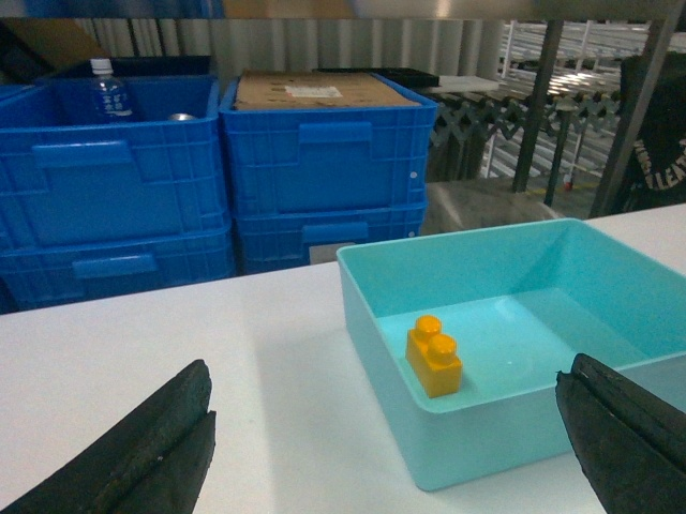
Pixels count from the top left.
Query: What's the additional depth of the surface at (x=129, y=292) compared with the surface at (x=112, y=334)? Round it.
Result: approx. 13cm
Query: What's the additional depth of the surface at (x=349, y=326) compared with the surface at (x=123, y=495)? Round it.
Result: approx. 41cm
Query: What's the additional depth of the surface at (x=134, y=368) compared with the surface at (x=188, y=467)? Round it.
Result: approx. 37cm
Query: What distance is there between the surface at (x=134, y=368) and the surface at (x=394, y=318)? Round it.
Result: approx. 29cm
